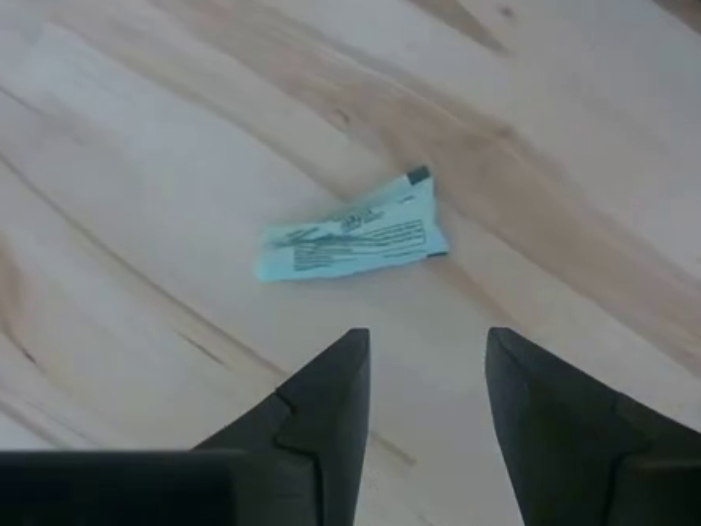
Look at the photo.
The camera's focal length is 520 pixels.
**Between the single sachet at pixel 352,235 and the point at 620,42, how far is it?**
4.1 inches.

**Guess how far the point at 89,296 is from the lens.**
7.2 inches.

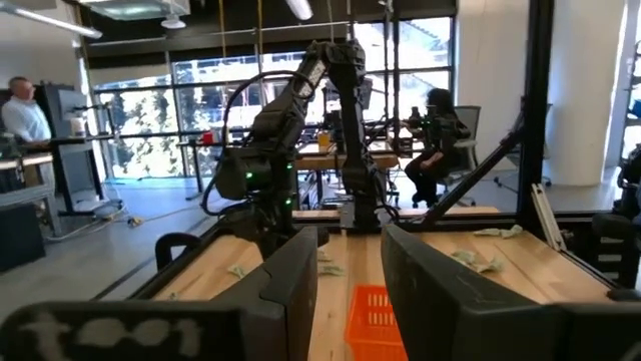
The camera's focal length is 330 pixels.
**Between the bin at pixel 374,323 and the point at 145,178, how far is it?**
209.7 inches.

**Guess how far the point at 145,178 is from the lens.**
195.2 inches.

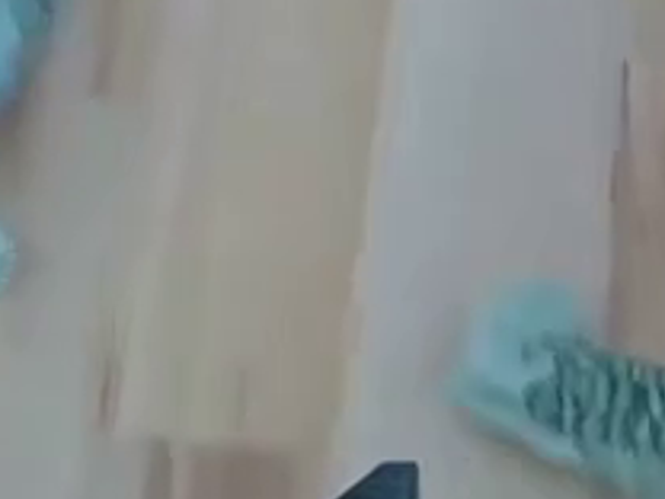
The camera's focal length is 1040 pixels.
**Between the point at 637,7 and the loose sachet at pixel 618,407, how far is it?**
3.1 inches.

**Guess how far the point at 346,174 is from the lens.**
7.4 inches.

